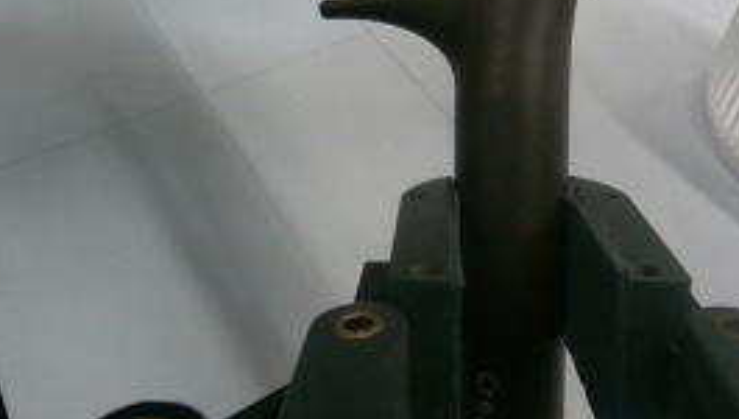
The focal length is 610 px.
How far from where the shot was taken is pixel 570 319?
0.09m

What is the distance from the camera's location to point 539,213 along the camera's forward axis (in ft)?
0.28

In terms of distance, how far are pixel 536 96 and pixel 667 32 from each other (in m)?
0.29

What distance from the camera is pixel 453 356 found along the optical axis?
0.240 ft

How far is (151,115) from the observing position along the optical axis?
0.952ft

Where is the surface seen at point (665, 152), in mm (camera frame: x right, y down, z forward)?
(140, -27, 271)

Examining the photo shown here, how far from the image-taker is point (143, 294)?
238mm

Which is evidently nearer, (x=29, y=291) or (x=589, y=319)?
(x=589, y=319)

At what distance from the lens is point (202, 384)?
217 millimetres

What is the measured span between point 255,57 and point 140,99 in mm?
57

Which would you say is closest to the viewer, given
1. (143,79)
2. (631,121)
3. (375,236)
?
(375,236)

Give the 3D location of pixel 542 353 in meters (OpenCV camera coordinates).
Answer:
(0.026, 0.021, 0.087)

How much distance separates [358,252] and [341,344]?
0.18 m

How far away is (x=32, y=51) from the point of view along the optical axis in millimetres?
316

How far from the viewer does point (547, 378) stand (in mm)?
87

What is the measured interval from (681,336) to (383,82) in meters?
0.25

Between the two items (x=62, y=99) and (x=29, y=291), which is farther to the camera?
(x=62, y=99)

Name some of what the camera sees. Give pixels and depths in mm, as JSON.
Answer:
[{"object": "handle", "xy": [511, 146], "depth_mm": 83}]
